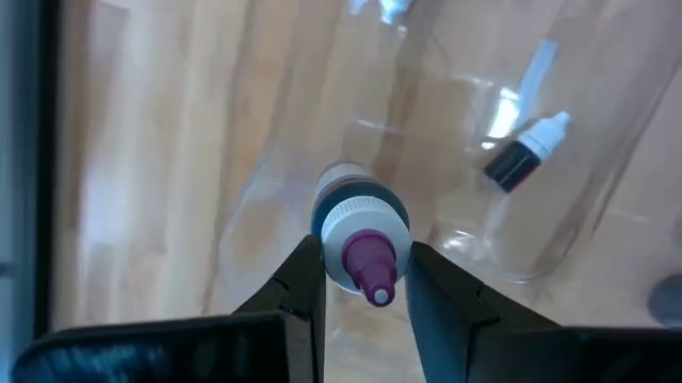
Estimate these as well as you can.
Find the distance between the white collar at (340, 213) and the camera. Roughly 3.8 inches.
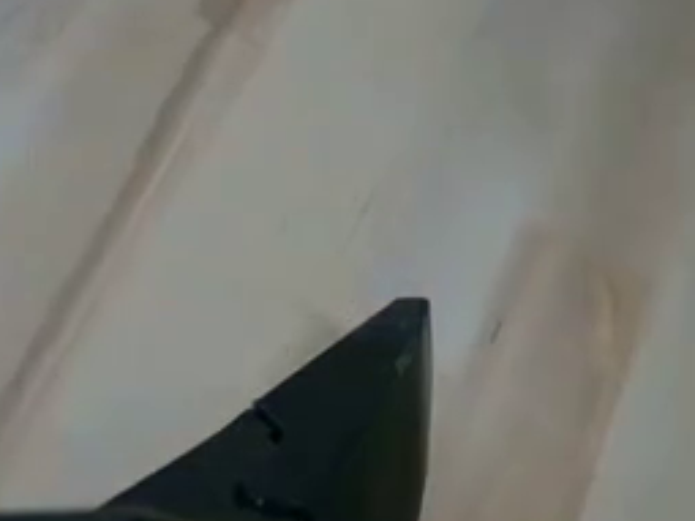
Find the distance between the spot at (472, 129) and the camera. Roughly 10.0 inches.
